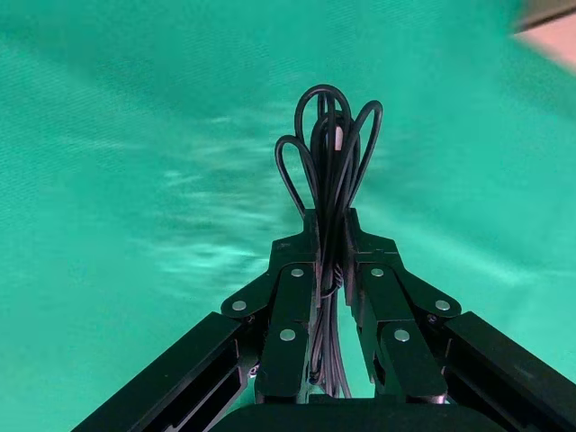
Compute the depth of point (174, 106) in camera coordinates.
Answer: About 19.9 cm
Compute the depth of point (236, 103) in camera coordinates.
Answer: About 20.4 cm
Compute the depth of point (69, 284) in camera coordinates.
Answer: About 20.6 cm
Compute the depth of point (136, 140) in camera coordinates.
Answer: About 19.8 cm
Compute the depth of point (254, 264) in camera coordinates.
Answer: About 22.4 cm
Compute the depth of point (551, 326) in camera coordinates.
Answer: About 28.4 cm
